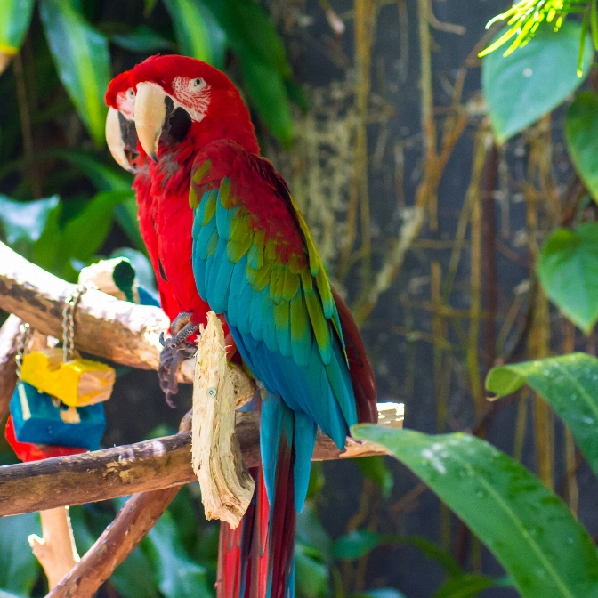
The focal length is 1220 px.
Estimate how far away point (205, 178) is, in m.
1.32
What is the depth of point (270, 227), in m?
1.33
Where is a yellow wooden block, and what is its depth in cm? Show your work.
Location: (68, 377)
Opposite edges: (22, 365), (112, 389)
Apparent size = sqrt((112 - 22)^2 + (389 - 365)^2) = 93 px
True size ≈ 10.7 cm
Distance = focal length * true size / apparent size = 1220 * 10.7 / 93 = 140.4 cm
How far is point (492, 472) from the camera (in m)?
1.08
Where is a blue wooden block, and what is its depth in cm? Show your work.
Location: (54, 420)
Opposite edges: (9, 407), (103, 433)
Apparent size = sqrt((103 - 9)^2 + (433 - 407)^2) = 98 px
True size ≈ 11.2 cm
Distance = focal length * true size / apparent size = 1220 * 11.2 / 98 = 139.4 cm
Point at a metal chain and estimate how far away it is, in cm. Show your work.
Location: (70, 322)
Opposite edges: (64, 360), (77, 286)
Apparent size = sqrt((77 - 64)^2 + (360 - 286)^2) = 75 px
True size ≈ 9.1 cm
Distance = focal length * true size / apparent size = 1220 * 9.1 / 75 = 148.0 cm
